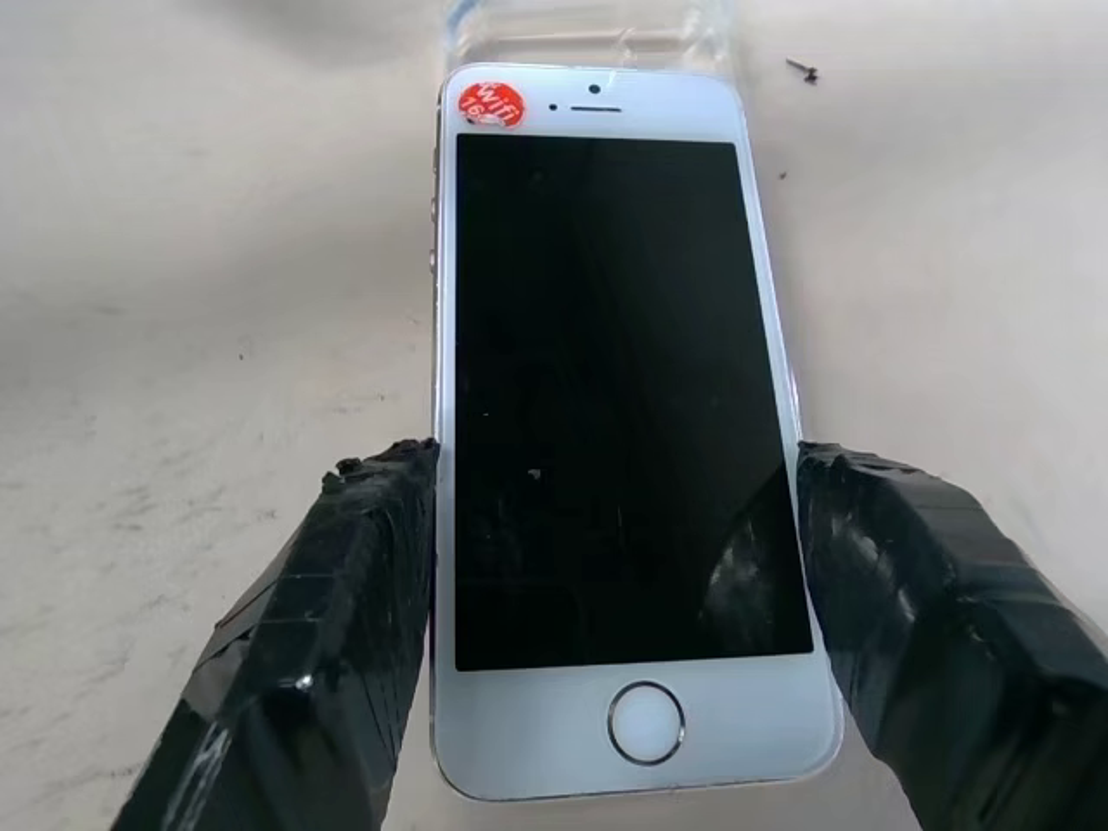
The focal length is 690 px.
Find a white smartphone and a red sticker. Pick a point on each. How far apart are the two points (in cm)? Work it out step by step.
White smartphone: at (629, 644), depth ~ 9.2 cm
Red sticker: at (490, 103), depth ~ 12.1 cm
Difference across the image ~ 8.9 cm
Depth difference = 12.1 - 9.2 = 2.9 cm
Straight-line distance = sqrt(difference across the image**2 + depth difference**2) = sqrt(8.9**2 + 2.9**2) = 9.4 cm
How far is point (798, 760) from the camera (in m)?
0.09
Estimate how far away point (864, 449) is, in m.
0.11
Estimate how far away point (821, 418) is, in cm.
11.6
